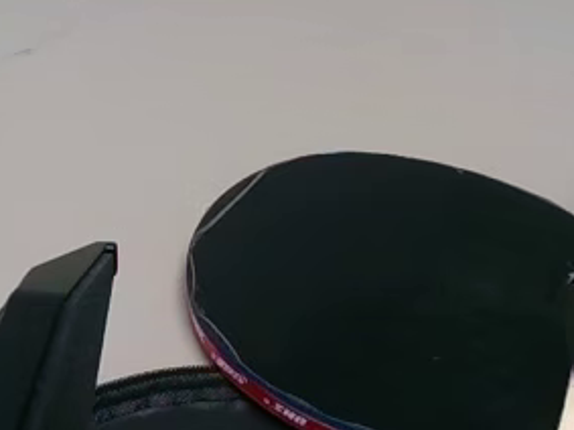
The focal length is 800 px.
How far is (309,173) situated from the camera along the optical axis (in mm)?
321

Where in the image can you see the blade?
[408, 305]

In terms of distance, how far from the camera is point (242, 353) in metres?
0.25

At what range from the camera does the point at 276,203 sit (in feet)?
1.00

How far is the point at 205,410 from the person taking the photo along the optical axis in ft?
0.80

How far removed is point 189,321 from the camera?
274mm

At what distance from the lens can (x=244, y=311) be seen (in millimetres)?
263

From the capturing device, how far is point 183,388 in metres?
0.25
